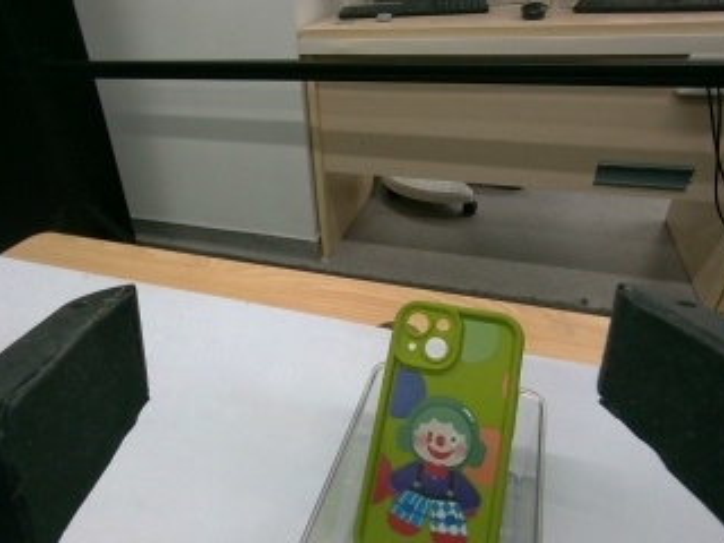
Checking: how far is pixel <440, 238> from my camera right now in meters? It's roughly 1.85 m from the lens.
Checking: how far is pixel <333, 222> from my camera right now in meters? It's roughly 1.75 m from the lens.
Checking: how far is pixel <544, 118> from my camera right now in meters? It's roughly 1.30 m from the lens.
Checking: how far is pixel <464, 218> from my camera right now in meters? It's roughly 1.98 m from the lens.
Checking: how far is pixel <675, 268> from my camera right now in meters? It's roughly 1.65 m from the lens.
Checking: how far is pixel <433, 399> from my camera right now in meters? It's roughly 0.29 m from the lens.
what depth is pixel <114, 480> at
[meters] 0.32 m, roughly.
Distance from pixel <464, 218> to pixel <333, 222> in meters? It comes to 0.56 m.
